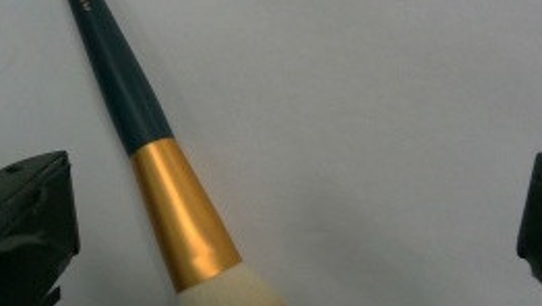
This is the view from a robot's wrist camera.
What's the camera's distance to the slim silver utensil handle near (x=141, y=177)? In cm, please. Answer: I don't see the slim silver utensil handle anywhere in the frame.
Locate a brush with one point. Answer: (x=147, y=133)
